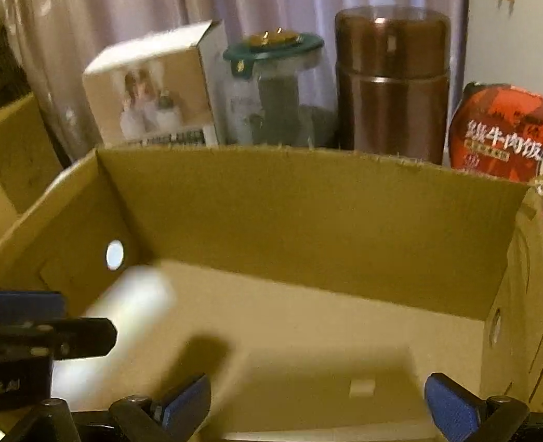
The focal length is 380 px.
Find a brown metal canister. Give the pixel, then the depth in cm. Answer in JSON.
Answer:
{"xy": [392, 81], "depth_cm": 32.2}

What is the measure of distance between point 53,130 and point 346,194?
5.985ft

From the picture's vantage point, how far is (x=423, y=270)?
9.97 inches

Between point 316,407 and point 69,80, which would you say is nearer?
point 316,407

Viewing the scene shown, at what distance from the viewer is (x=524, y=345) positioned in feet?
0.446

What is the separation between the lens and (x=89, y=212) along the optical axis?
30.8 centimetres

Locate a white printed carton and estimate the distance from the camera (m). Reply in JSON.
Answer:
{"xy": [153, 91], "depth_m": 0.366}

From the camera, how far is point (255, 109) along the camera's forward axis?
374 millimetres

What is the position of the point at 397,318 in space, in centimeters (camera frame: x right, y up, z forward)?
(9.5, -7.3, 27.8)

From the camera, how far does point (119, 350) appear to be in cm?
30.0

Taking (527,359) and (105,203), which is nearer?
(527,359)

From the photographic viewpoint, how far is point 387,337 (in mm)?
268

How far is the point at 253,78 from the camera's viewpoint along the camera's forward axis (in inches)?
13.88

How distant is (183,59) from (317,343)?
11.09 inches

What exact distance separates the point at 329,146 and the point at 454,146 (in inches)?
5.19

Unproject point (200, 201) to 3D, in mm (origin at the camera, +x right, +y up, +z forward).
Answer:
(-55, 16, 297)

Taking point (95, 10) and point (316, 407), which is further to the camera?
point (95, 10)

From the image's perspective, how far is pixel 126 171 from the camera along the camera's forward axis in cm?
30.9

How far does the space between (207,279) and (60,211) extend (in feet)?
0.474
